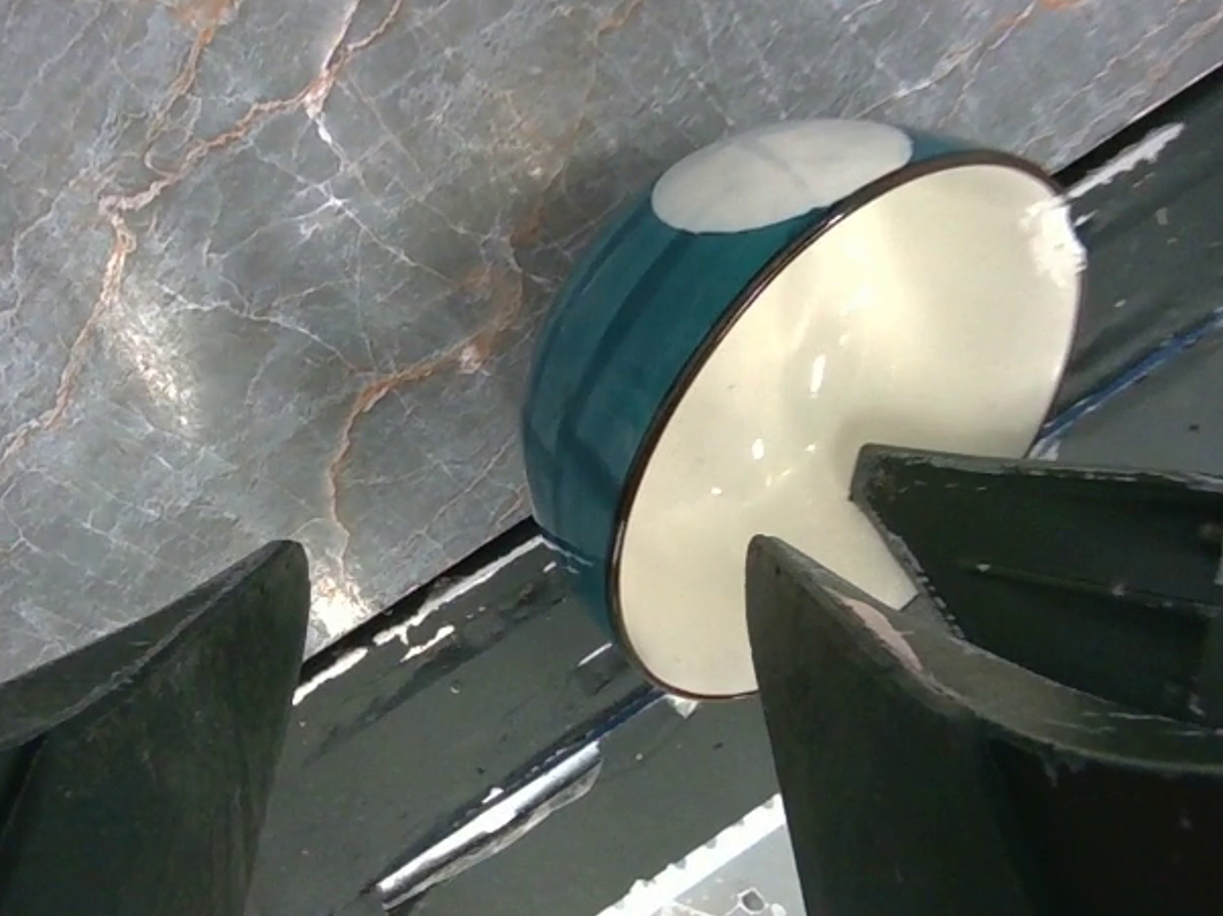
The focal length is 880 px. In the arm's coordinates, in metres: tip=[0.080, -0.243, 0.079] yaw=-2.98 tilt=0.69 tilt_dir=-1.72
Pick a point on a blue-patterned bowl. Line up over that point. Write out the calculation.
Blue-patterned bowl: at (815, 305)
Spot straight below the gripper: (454, 463)
Error right in the image ≈ 0.070 m
Error up in the image ≈ 0.039 m
Image right, in the arm's axes = (cos(yaw), sin(yaw)) = (cos(-2.98), sin(-2.98)) = (-0.987, -0.161)
Image up, in the arm's axes = (-sin(yaw), cos(yaw)) = (0.161, -0.987)
Move = error right · image right + error up · image up = 0.070 · (-0.987, -0.161) + 0.039 · (0.161, -0.987) = (-0.063, -0.050) m
Target = tip + move = (0.080, -0.243) + (-0.063, -0.050) = (0.017, -0.293) m
Distance to move = √((-0.063)² + (-0.050)²) = 0.080 m
Already lined up (within 0.02 m)? 0.080 ≥ 0.02, so no
